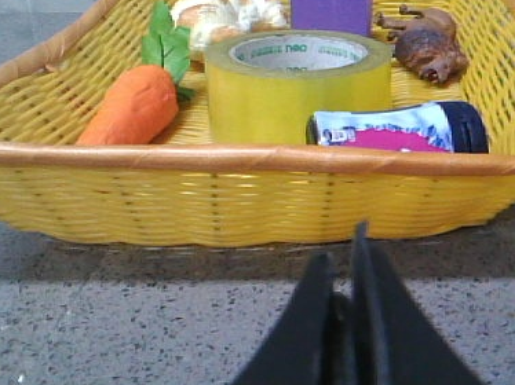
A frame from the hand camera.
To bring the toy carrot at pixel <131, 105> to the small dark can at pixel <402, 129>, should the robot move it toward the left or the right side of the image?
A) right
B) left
A) right
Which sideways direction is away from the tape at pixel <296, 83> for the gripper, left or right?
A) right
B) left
A) right
